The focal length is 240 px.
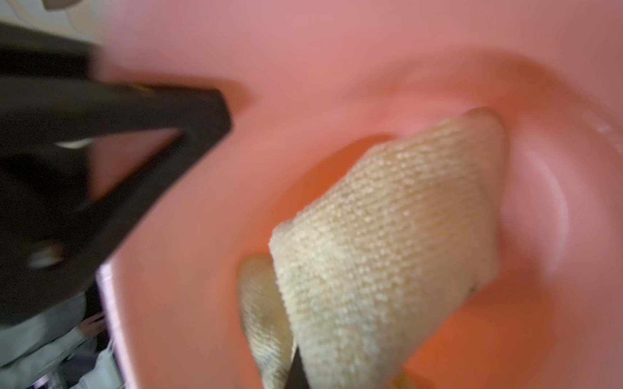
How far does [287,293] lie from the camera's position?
71mm

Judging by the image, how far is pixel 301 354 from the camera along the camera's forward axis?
0.214 feet

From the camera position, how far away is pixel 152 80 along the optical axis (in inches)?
3.05

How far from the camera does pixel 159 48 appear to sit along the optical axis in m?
0.072

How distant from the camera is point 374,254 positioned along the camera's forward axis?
6.7 cm

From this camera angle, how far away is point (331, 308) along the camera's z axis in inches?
2.62

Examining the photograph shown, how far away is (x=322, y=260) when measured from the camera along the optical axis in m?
0.070

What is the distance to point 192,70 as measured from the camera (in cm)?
7.8

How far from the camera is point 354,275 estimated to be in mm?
67
